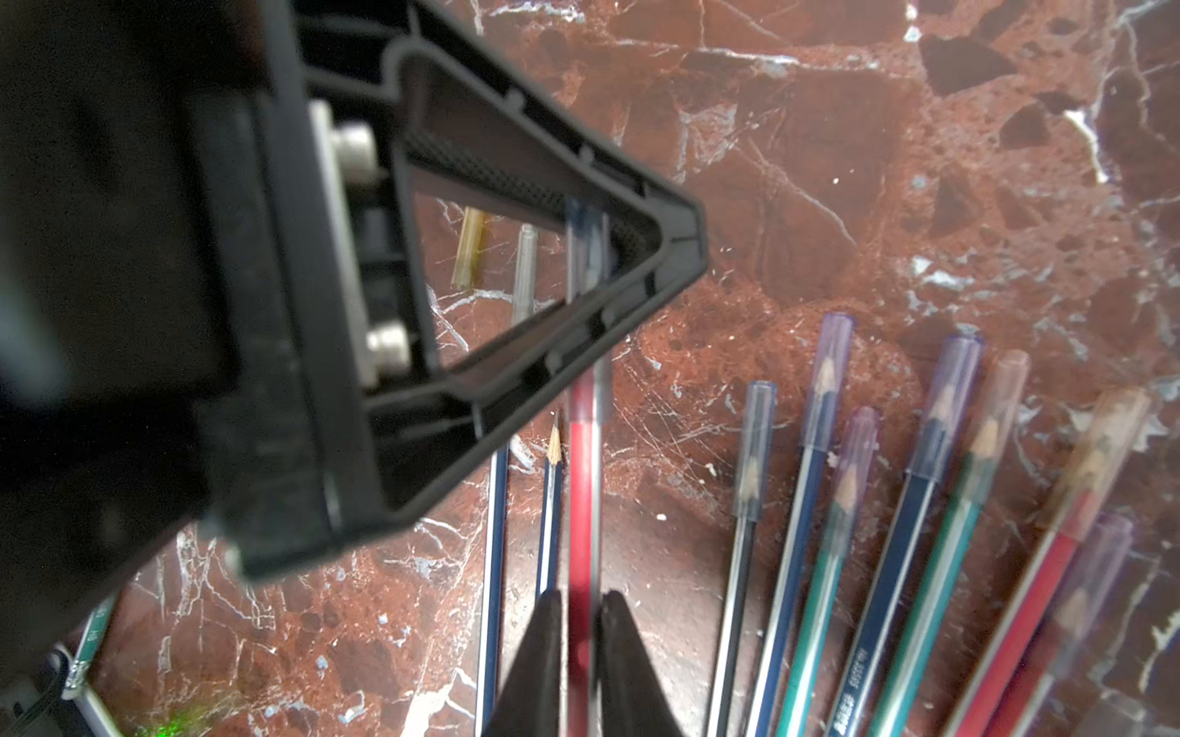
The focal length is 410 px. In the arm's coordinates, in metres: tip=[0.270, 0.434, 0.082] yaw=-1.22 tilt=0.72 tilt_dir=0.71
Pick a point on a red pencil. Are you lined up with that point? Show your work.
Red pencil: at (1046, 572)
Spot straight below the gripper: (580, 608)
Gap right in the image ~ 0.122 m
Gap up in the image ~ 0.002 m
Image right, in the arm's axes = (cos(yaw), sin(yaw)) = (cos(-1.22), sin(-1.22)) = (0.344, -0.939)
Image up, in the arm's axes = (-sin(yaw), cos(yaw)) = (0.939, 0.344)
Move = gap right * image right + gap up * image up = 0.122 * (0.344, -0.939) + 0.002 * (0.939, 0.344) = (0.044, -0.114) m
Goal = tip + move = (0.270, 0.434) + (0.044, -0.114) = (0.314, 0.320) m
Length of the move = sqrt(0.044**2 + (-0.114)**2) = 0.122 m
Lined up (within 0.02 m)? 0.122 >= 0.02, so no
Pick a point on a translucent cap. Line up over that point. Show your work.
Translucent cap: at (759, 392)
Spot straight below the gripper: (580, 608)
Gap right in the image ~ 0.048 m
Gap up in the image ~ 0.054 m
Image right, in the arm's axes = (cos(yaw), sin(yaw)) = (cos(-1.22), sin(-1.22)) = (0.344, -0.939)
Image up, in the arm's axes = (-sin(yaw), cos(yaw)) = (0.939, 0.344)
Move = gap right * image right + gap up * image up = 0.048 * (0.344, -0.939) + 0.054 * (0.939, 0.344) = (0.067, -0.026) m
Goal = tip + move = (0.270, 0.434) + (0.067, -0.026) = (0.337, 0.408) m
Length of the move = sqrt(0.067**2 + (-0.026)**2) = 0.072 m
Lined up before the move (within 0.02 m)? 0.072 >= 0.02, so no
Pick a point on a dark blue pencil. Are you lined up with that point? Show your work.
Dark blue pencil: at (948, 395)
Spot straight below the gripper: (580, 608)
Gap right in the image ~ 0.104 m
Gap up in the image ~ 0.051 m
Image right, in the arm's axes = (cos(yaw), sin(yaw)) = (cos(-1.22), sin(-1.22)) = (0.344, -0.939)
Image up, in the arm's axes = (-sin(yaw), cos(yaw)) = (0.939, 0.344)
Move = gap right * image right + gap up * image up = 0.104 * (0.344, -0.939) + 0.051 * (0.939, 0.344) = (0.084, -0.080) m
Goal = tip + move = (0.270, 0.434) + (0.084, -0.080) = (0.354, 0.354) m
Length of the move = sqrt(0.084**2 + (-0.080)**2) = 0.116 m
Lined up (within 0.02 m)? 0.116 >= 0.02, so no
